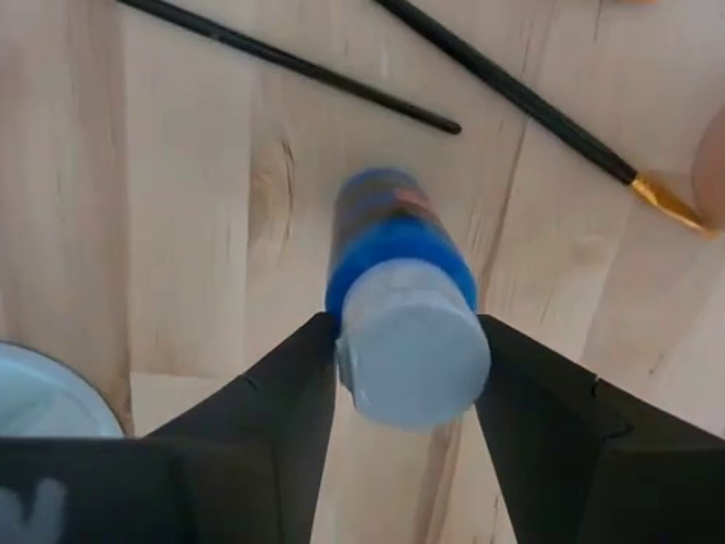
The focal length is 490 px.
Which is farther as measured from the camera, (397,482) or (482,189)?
(397,482)

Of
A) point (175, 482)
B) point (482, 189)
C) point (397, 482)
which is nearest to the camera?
point (175, 482)

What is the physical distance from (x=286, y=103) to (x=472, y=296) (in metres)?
0.098

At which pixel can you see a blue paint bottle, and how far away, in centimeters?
(399, 302), 8.0 centimeters

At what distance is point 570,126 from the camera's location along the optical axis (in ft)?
0.540

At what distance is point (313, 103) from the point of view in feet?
0.531

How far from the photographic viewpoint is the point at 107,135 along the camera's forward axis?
16.4 cm

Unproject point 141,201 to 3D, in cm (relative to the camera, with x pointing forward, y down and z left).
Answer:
(17.3, -2.5, 7.8)

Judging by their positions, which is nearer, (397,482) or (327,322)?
(327,322)

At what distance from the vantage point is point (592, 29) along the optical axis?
6.13 inches

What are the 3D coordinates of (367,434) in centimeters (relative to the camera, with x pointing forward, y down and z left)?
(21.7, 7.2, -0.2)

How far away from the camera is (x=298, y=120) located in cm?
16.4

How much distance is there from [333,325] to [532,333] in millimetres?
129

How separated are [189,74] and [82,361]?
0.402ft

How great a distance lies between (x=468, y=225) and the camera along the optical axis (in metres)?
0.180

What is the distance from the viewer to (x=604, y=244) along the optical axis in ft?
0.606

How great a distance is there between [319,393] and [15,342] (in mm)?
174

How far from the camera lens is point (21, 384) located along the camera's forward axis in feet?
0.619
